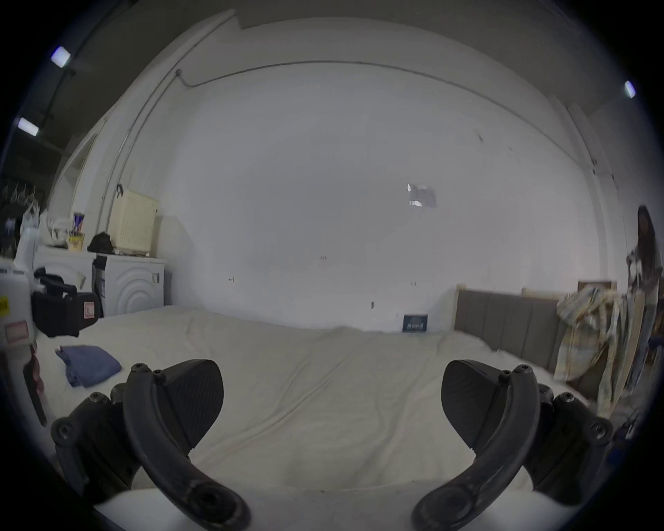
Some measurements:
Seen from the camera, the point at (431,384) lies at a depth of 50.3 cm.
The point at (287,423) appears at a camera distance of 34.4 cm.
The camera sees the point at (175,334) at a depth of 66.9 cm.
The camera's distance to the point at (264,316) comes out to 124.6 cm.
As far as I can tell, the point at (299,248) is 126.8 cm from the camera.
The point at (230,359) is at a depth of 59.5 cm.
